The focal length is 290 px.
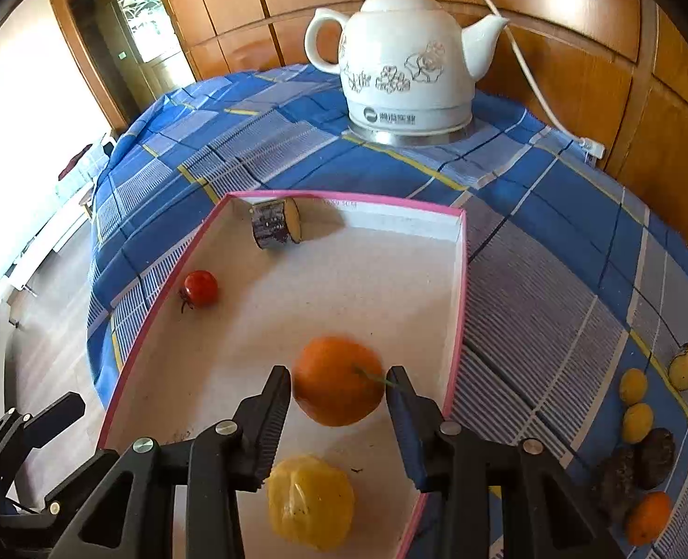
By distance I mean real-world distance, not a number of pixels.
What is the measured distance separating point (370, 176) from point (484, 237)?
0.12m

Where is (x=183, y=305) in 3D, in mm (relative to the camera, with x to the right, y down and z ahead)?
(-120, 18, 189)

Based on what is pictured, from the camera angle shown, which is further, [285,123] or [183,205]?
[285,123]

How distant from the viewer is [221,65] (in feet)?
2.63

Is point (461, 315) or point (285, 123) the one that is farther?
point (285, 123)

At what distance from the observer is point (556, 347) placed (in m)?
0.14

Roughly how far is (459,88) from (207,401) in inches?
13.37

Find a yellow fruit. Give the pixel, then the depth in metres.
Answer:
(310, 507), 0.091 metres

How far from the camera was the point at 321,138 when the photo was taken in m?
0.31

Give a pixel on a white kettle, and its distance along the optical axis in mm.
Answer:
(404, 65), 203 mm

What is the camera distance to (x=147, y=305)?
20.6 centimetres

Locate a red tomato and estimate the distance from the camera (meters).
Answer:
(201,287), 0.180 meters

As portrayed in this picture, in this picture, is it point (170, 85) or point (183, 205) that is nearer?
point (183, 205)

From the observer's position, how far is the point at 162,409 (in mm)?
152

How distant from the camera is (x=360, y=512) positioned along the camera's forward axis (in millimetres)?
108

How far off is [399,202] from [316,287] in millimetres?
79

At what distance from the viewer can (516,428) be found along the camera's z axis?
0.12 metres

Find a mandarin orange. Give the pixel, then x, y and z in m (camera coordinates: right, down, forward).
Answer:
(336, 381), at (-0.003, 0.039, 0.103)

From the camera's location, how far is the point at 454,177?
0.23 m

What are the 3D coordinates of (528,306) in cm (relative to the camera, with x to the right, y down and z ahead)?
(12.1, 1.6, 15.9)

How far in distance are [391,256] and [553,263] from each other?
0.13 meters
